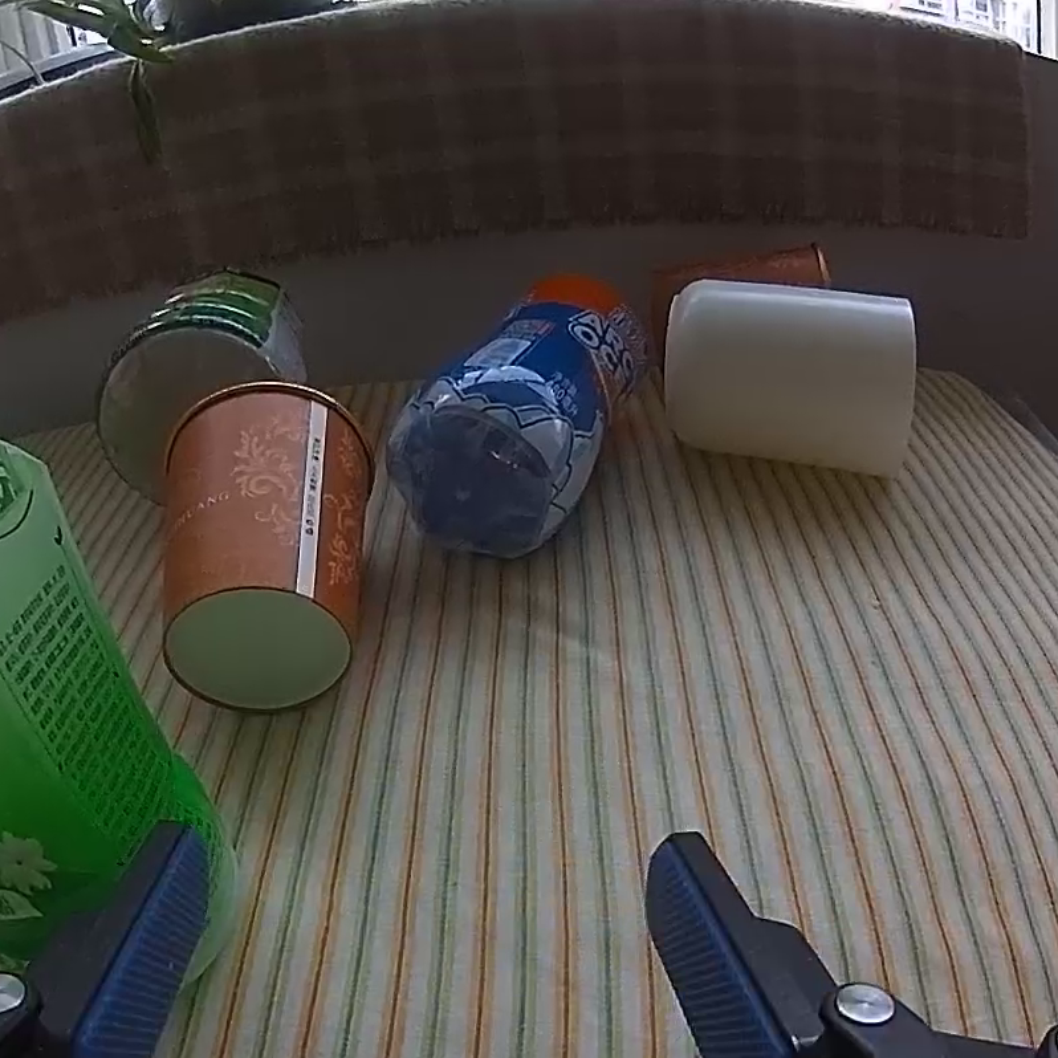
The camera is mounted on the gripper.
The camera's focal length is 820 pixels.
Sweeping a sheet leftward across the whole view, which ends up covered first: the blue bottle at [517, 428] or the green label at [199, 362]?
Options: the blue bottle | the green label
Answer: the blue bottle
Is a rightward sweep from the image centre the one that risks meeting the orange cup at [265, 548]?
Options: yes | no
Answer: no
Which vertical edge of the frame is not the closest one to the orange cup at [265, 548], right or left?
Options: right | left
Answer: right
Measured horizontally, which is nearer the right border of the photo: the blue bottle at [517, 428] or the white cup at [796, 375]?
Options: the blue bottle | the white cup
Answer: the white cup
